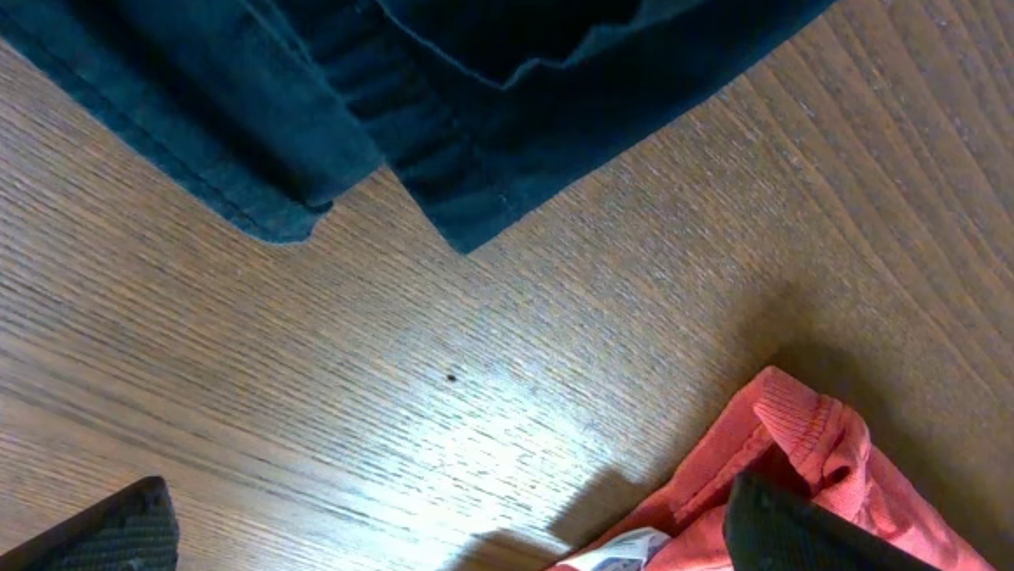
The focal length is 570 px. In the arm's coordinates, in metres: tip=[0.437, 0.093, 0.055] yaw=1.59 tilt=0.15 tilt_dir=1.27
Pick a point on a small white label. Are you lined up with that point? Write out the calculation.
Small white label: at (612, 564)
Spot straight below the gripper: (417, 315)
Error right in the picture ≈ 0.067 m
Error up in the picture ≈ -0.104 m
Picture right, in the arm's axes = (cos(yaw), sin(yaw)) = (cos(1.59), sin(1.59)) = (-0.019, 1.000)
Picture up, in the arm's axes = (-sin(yaw), cos(yaw)) = (-1.000, -0.019)
Move = error right · picture right + error up · picture up = 0.067 · (-0.019, 1.000) + (-0.104) · (-1.000, -0.019) = (0.103, 0.069) m
Target = tip + move = (0.437, 0.093) + (0.103, 0.069) = (0.540, 0.162) m
Length of the move = √(0.103² + 0.069²) = 0.124 m
Lined up (within 0.02 m)? 0.124 ≥ 0.02, so no
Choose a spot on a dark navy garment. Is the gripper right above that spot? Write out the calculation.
Dark navy garment: at (275, 90)
Spot straight below the gripper: (417, 315)
Error right in the picture ≈ -0.024 m
Error up in the picture ≈ 0.061 m
Picture right, in the arm's axes = (cos(yaw), sin(yaw)) = (cos(1.59), sin(1.59)) = (-0.019, 1.000)
Picture up, in the arm's axes = (-sin(yaw), cos(yaw)) = (-1.000, -0.019)
Move = error right · picture right + error up · picture up = -0.024 · (-0.019, 1.000) + 0.061 · (-1.000, -0.019) = (-0.061, -0.025) m
Target = tip + move = (0.437, 0.093) + (-0.061, -0.025) = (0.376, 0.068) m
Length of the move = √((-0.061)² + (-0.025)²) = 0.066 m
Lined up (within 0.02 m)? 0.066 ≥ 0.02, so no
